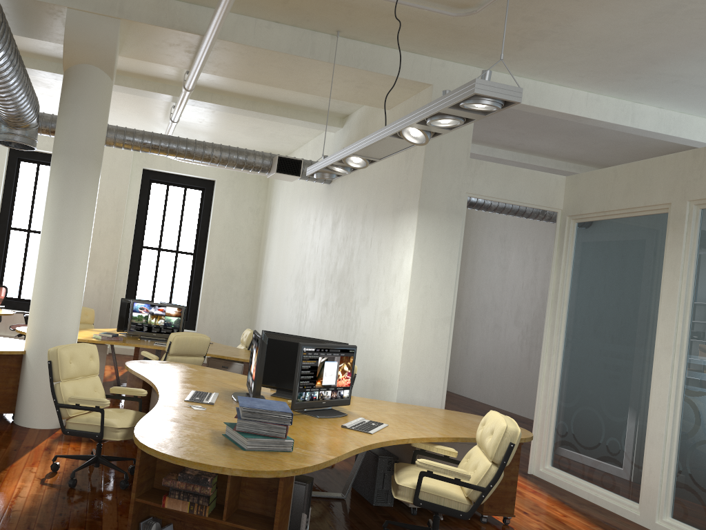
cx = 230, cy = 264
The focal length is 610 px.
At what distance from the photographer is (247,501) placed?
3506 mm

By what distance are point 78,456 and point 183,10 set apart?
436 centimetres

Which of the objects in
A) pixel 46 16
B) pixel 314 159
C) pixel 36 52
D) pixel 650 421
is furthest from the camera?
pixel 314 159

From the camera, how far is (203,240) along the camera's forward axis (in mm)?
13366

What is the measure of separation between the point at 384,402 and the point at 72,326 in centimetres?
320

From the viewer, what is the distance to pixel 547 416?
683 cm

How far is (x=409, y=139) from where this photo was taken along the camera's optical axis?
4.44 meters

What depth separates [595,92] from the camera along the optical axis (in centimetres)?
710

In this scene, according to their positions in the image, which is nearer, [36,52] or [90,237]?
[90,237]

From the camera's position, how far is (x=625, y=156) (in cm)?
941

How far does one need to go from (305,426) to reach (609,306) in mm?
3979

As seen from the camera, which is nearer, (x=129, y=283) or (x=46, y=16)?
(x=46, y=16)

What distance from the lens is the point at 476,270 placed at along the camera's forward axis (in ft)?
44.0

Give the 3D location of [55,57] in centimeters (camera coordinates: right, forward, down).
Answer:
(-238, 830, -281)

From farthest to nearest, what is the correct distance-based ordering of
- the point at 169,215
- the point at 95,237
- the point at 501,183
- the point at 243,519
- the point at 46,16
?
the point at 169,215 > the point at 95,237 > the point at 501,183 > the point at 46,16 > the point at 243,519

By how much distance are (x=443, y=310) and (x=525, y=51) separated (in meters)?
2.81

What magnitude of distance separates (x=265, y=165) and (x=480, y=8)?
422cm

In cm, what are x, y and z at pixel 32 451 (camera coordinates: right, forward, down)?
(-173, 533, 163)

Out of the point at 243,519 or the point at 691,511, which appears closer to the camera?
the point at 243,519

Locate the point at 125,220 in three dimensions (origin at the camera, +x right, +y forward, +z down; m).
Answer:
(-2.22, 12.85, -0.93)

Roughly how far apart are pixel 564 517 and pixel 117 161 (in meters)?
9.93

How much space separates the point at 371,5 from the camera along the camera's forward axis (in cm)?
574

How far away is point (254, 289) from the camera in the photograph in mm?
13385
